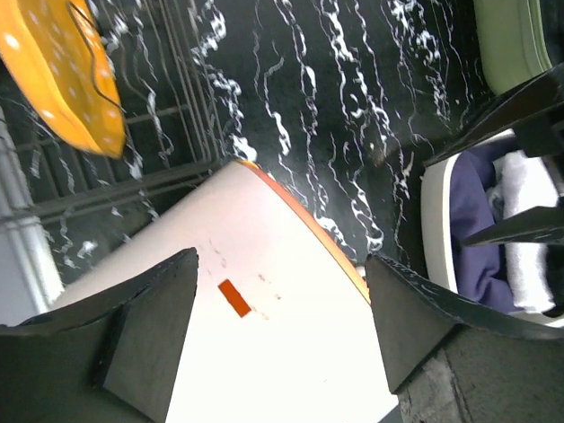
Question: From where the camera sits, does the surface at x=389, y=114 lie nearer than the surface at x=52, y=74?
[A] Yes
[B] No
Answer: B

Question: What's the camera's distance to the surface at x=264, y=387?
[A] 4.5cm
[B] 7.2cm
[C] 11.5cm
[D] 18.5cm
Answer: D

Question: Farther one, the surface at x=418, y=375 or the surface at x=295, y=355?
[A] the surface at x=295, y=355
[B] the surface at x=418, y=375
Answer: A

Question: The surface at x=48, y=45 — depth?
[A] 14.8cm
[B] 25.2cm
[C] 42.9cm
Answer: B

Question: What is the depth value of the surface at x=273, y=65?
[A] 43.2cm
[B] 174.6cm
[C] 86.8cm
[D] 351.1cm
Answer: A

